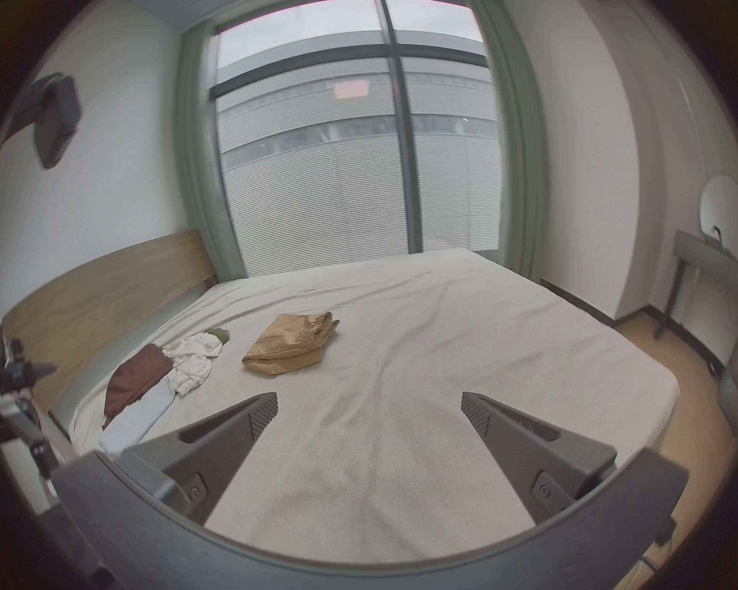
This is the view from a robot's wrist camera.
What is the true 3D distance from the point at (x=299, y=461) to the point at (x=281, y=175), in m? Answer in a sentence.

The vector from the point at (x=299, y=461) to the point at (x=281, y=175) has a length of 1.600 meters.

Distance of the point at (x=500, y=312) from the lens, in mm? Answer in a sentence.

From the lens, the point at (x=500, y=312) is about 573 millimeters away.

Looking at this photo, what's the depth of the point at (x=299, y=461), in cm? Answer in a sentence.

The distance from the camera to the point at (x=299, y=461) is 26.7 centimeters.

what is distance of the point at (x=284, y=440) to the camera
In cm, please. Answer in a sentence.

The distance from the camera to the point at (x=284, y=440) is 30.5 centimeters.

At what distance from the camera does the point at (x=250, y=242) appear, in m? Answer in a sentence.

The point at (x=250, y=242) appears at a camera distance of 1.405 meters.

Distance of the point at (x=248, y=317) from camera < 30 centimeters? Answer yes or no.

no

